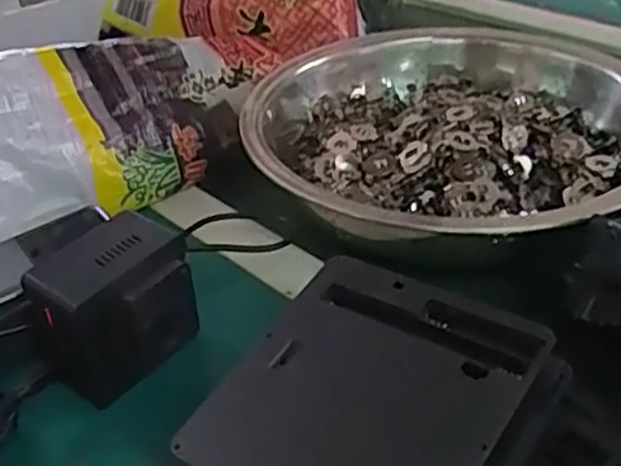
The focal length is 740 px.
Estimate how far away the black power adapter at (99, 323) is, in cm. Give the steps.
Opposite edges: (42, 353), (185, 242)
Actual span ≈ 9.4 cm
Apparent span = √((185 - 42)² + (353 - 242)²) = 181 px
Depth = focal length × actual span / apparent span = 740 × 9.4 / 181 = 38.4 cm
